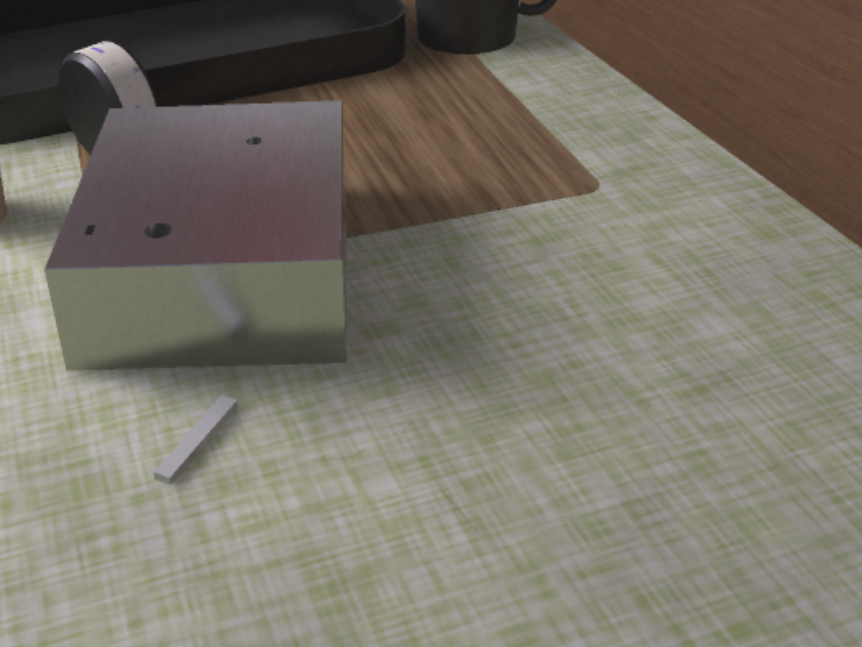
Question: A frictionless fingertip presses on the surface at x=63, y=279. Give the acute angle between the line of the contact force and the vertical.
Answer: ~90 degrees

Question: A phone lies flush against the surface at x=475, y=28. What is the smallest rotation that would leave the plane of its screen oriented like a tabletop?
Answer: ~86 degrees

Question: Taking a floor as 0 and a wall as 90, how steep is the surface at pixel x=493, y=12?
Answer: ~86 degrees

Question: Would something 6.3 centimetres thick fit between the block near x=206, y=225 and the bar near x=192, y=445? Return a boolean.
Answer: False

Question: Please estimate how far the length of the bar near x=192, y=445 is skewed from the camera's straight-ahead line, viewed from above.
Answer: ~23 degrees

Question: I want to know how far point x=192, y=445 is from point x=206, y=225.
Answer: ~12.2 centimetres

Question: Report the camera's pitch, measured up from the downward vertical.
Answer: ~53 degrees

